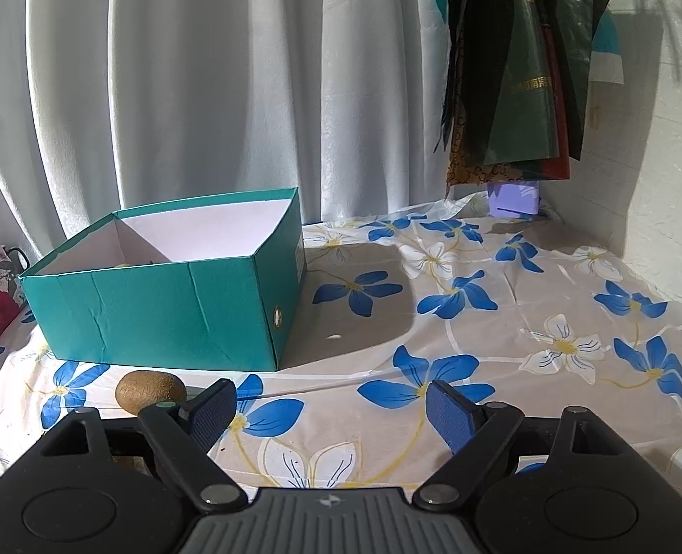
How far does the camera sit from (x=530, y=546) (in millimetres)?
39

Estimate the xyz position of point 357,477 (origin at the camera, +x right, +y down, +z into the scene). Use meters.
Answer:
(0.012, 0.129, 0.216)

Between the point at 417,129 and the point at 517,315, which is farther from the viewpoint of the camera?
the point at 417,129

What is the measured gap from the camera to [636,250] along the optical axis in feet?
1.363

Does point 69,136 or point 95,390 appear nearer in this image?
point 95,390

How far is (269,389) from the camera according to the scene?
0.295 metres

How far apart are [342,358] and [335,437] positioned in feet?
0.290

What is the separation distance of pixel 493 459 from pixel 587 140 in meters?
0.604

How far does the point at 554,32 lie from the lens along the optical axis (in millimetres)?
296

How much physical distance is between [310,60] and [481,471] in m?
0.600

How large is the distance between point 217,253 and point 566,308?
1.465ft

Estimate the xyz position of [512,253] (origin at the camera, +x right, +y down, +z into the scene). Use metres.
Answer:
(0.233, -0.034, 0.468)

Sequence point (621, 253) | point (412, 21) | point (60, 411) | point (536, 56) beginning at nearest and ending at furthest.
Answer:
point (60, 411), point (536, 56), point (621, 253), point (412, 21)

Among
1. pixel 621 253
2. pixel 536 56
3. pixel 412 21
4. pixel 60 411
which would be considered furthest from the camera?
pixel 412 21

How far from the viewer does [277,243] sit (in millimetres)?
322

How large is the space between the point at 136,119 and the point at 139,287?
35.4cm

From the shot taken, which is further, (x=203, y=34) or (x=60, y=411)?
(x=203, y=34)

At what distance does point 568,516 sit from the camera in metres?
0.043

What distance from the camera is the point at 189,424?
0.089 metres

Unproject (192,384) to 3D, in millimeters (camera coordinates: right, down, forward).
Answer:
(-132, 95, 303)

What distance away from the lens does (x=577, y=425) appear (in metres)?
0.073

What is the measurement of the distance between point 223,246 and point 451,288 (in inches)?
11.76

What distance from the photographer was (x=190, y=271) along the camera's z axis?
0.272m
